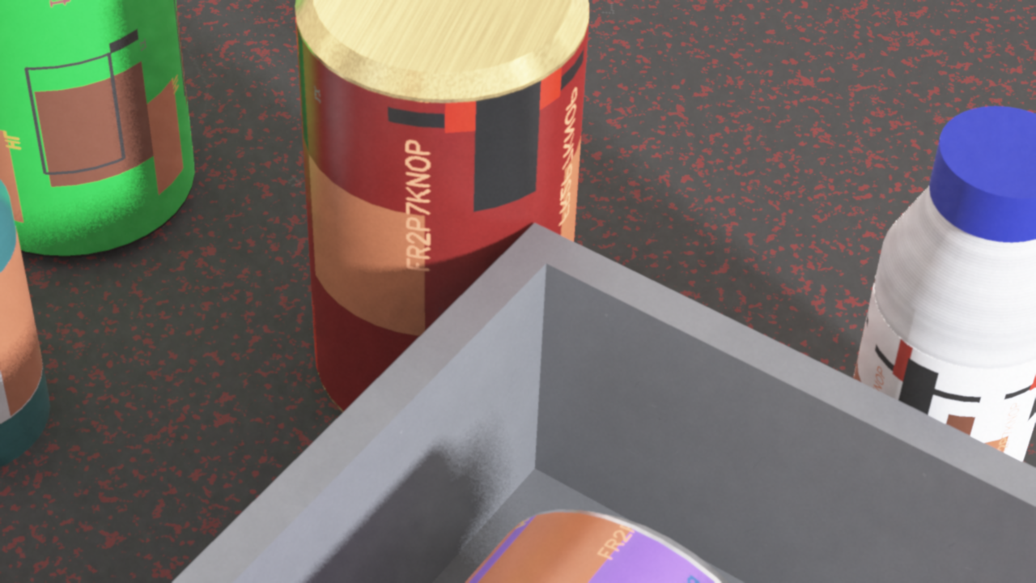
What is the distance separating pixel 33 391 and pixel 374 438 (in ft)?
0.412

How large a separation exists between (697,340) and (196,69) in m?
0.239

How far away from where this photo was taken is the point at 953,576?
445mm

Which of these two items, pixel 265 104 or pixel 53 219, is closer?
pixel 53 219

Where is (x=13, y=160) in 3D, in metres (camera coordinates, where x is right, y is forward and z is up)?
(-0.132, 0.537, 0.034)

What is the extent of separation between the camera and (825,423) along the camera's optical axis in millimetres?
439

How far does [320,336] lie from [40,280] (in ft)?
0.305

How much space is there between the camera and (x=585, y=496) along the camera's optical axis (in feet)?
1.665

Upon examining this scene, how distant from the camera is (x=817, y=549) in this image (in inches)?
18.38

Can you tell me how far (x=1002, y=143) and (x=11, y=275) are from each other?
0.753 ft

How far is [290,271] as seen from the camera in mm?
566

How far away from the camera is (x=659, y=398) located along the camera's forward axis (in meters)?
0.468

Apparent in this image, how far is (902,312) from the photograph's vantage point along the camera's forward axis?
45.8cm

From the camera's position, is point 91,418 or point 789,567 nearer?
point 789,567

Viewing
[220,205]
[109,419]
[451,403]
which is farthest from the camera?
[220,205]

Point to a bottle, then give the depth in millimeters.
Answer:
[964, 286], 446 millimeters

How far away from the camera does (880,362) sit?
0.474 m

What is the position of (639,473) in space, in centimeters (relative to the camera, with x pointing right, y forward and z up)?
(2.9, 48.9, -4.3)
